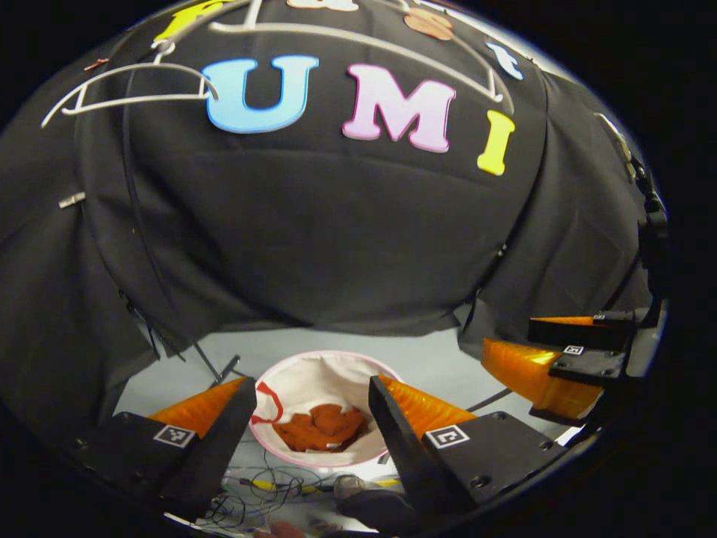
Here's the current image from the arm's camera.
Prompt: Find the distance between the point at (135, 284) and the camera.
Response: approximately 64 centimeters

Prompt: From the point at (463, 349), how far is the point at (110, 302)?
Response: approximately 172 centimeters

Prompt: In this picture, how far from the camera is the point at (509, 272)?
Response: approximately 103 centimeters

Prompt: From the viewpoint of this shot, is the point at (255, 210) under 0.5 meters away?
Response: no

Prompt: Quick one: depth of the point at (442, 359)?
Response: approximately 111 centimeters

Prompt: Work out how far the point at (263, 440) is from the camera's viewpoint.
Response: approximately 32 centimeters

